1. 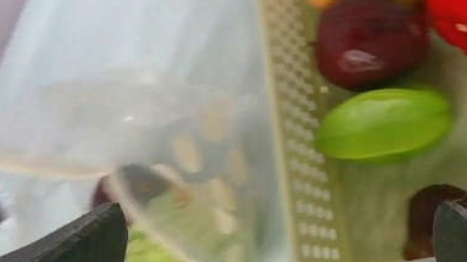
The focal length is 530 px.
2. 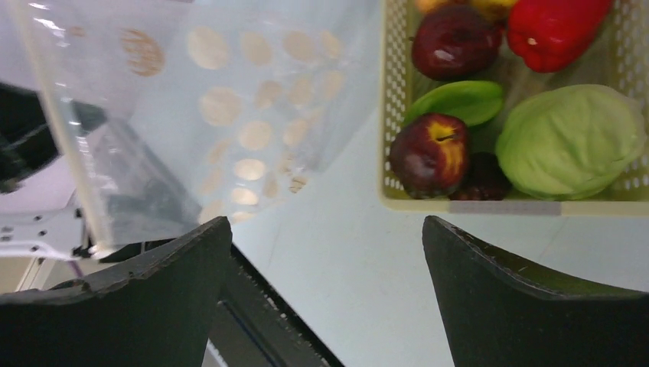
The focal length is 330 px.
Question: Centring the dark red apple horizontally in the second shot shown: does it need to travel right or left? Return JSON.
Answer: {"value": "left"}

